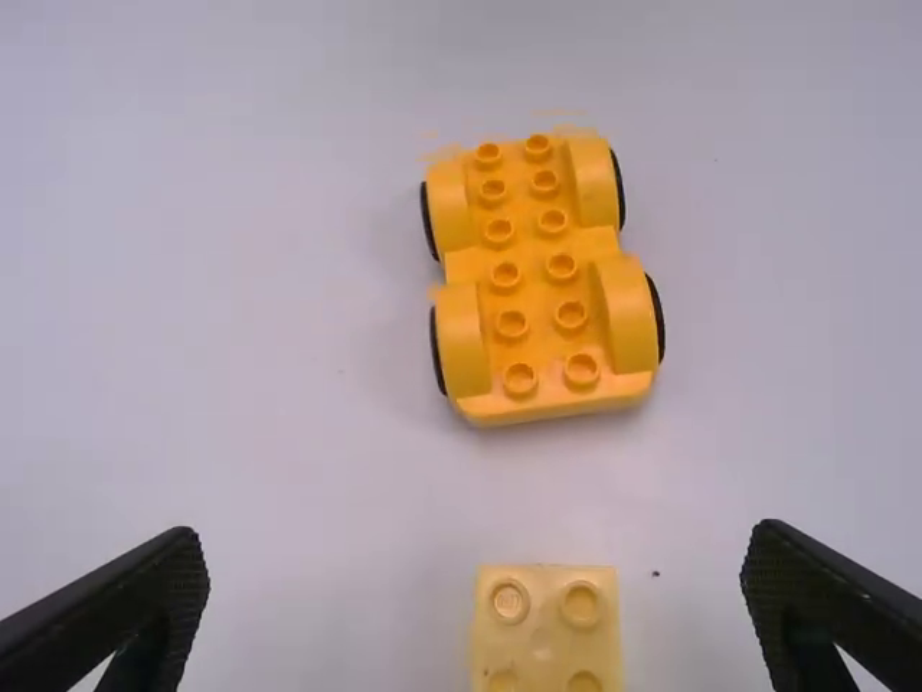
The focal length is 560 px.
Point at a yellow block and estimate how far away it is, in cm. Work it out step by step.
Position in the image: (545, 619)
Opposite edges: (473, 628), (618, 628)
Apparent size = 618 - 473 = 145 px
Physical size: about 3.1 cm
Distance = focal length * physical size / apparent size = 560 * 3.1 / 145 = 12.0 cm
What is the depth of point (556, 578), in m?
0.13
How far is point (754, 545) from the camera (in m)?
0.09
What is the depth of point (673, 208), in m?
0.19
